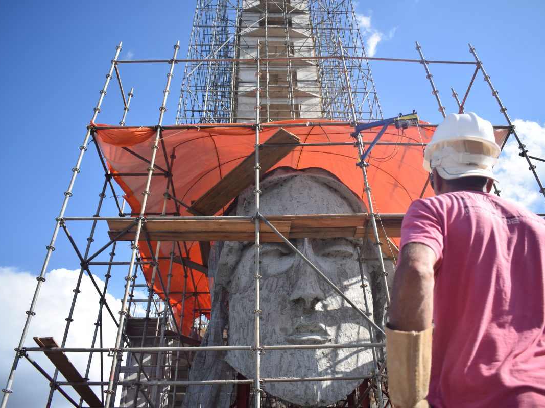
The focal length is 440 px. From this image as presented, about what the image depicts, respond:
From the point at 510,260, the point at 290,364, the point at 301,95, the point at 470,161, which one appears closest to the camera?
the point at 510,260

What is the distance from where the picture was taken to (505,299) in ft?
4.86

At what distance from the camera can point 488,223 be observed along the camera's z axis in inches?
64.1

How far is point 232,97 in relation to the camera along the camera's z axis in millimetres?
13791

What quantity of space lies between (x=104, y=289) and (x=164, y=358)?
3.32 meters

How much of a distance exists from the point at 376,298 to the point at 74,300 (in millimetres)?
4422

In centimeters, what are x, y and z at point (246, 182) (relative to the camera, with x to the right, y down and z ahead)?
(-42, -35, 715)

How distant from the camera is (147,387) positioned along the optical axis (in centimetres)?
952

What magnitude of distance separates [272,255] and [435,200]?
4.80 meters

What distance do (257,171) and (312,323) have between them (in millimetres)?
2251

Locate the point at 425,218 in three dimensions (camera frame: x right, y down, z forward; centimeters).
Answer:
(57, 5, 160)

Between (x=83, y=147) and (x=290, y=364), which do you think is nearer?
(x=290, y=364)

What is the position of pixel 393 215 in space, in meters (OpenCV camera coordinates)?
(1.64, 0.16, 5.88)

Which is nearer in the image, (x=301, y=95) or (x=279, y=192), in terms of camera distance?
(x=279, y=192)

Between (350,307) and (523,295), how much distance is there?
14.6ft

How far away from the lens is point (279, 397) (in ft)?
16.7

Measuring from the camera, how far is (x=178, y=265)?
11191 mm

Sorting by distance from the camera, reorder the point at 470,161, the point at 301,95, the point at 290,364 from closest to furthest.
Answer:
the point at 470,161 < the point at 290,364 < the point at 301,95

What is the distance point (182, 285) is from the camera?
1157cm

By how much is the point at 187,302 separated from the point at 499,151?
11.1 meters

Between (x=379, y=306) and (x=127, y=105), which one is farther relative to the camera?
(x=127, y=105)

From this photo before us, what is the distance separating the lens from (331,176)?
293 inches

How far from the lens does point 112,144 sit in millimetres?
7088
